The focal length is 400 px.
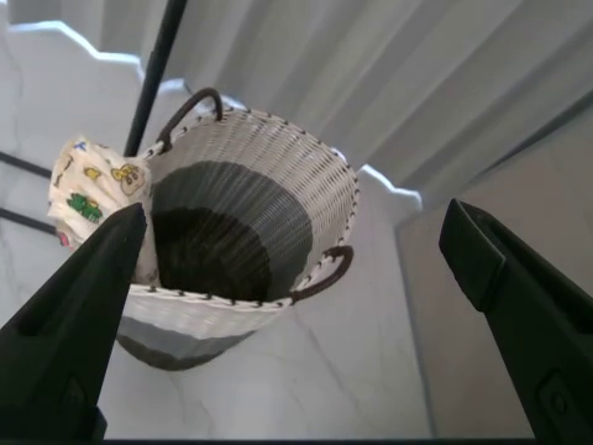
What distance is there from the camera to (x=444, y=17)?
1119 millimetres

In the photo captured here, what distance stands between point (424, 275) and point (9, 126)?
1.251m

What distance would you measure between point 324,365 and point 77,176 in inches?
31.21

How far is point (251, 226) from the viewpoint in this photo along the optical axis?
3.131 feet

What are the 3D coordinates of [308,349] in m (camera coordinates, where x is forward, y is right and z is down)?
(1.039, 0.026, 0.326)

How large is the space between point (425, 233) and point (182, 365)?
928 mm

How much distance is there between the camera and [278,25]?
112.1cm

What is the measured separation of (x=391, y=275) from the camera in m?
1.356

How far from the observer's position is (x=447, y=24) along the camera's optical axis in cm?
113.0

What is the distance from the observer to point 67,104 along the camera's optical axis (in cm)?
105.4

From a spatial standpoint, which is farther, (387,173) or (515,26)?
(387,173)

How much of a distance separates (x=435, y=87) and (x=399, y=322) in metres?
0.730

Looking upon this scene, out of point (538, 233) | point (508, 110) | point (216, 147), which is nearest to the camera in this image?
point (216, 147)

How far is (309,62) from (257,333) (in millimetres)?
805

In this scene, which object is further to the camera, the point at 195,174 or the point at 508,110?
the point at 508,110

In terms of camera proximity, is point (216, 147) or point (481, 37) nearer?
point (216, 147)

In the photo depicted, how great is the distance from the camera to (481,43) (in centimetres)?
116.9

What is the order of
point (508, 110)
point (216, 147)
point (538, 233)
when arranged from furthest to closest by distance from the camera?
1. point (508, 110)
2. point (538, 233)
3. point (216, 147)

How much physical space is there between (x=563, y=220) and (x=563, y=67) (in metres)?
0.524

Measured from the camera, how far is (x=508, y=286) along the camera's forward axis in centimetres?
15.7

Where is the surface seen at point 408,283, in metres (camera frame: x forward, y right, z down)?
(1.351, 0.361, 0.200)

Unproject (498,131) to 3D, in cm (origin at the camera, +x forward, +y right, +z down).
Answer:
(143.4, 69.0, -31.4)

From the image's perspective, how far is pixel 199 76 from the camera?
1255mm
